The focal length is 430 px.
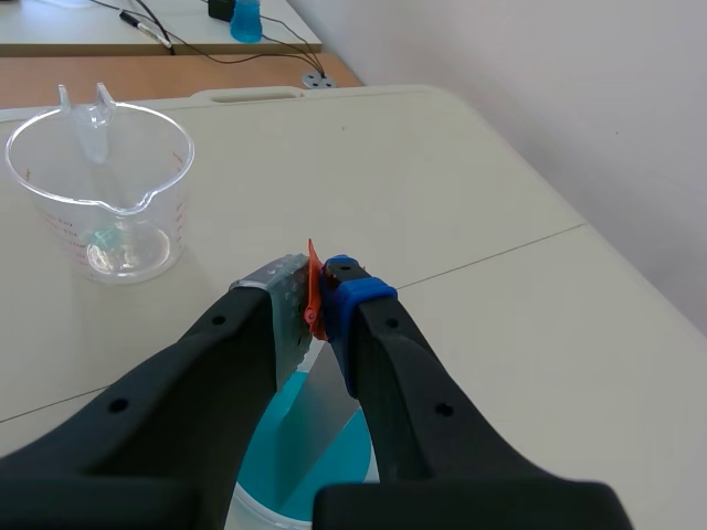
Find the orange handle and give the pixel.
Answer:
(312,288)

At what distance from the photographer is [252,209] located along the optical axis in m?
0.353

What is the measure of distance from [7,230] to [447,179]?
36.7 centimetres

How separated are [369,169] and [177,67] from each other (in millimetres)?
597

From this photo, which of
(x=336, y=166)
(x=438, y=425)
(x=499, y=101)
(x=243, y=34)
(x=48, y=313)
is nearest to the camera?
(x=438, y=425)

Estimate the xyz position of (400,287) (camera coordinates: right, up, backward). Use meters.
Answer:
(0.031, -0.020, -0.338)

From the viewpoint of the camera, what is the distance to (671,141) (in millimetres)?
498

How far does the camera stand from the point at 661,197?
1.707 ft

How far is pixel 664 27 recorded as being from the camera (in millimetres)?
475

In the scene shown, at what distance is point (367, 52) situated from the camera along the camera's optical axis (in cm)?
91.8

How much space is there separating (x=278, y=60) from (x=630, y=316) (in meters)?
0.838

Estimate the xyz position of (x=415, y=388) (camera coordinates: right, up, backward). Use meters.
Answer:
(0.009, -0.020, -0.070)

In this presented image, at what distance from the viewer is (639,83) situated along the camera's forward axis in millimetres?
510

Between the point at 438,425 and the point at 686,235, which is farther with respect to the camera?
the point at 686,235

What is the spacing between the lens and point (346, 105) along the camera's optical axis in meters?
0.480

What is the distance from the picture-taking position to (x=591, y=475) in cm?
27.9

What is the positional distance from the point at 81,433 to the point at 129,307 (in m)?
0.243

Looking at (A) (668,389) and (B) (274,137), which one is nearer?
(A) (668,389)
